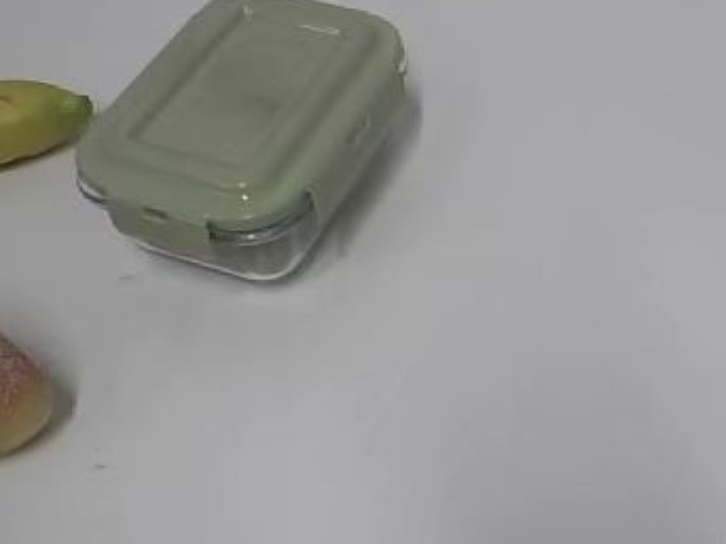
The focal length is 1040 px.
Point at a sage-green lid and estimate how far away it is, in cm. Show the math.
Position in the image: (244, 121)
Edge pixels: (123, 91), (372, 132)
Apparent size = √((372 − 123)² + (132 − 91)²) = 252 px
Actual size ≈ 10.5 cm
Distance from the camera = focal length × actual size / apparent size = 1040 × 10.5 / 252 = 43.3 cm
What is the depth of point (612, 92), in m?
0.518
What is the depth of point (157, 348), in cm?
43.4
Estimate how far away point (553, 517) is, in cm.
38.2
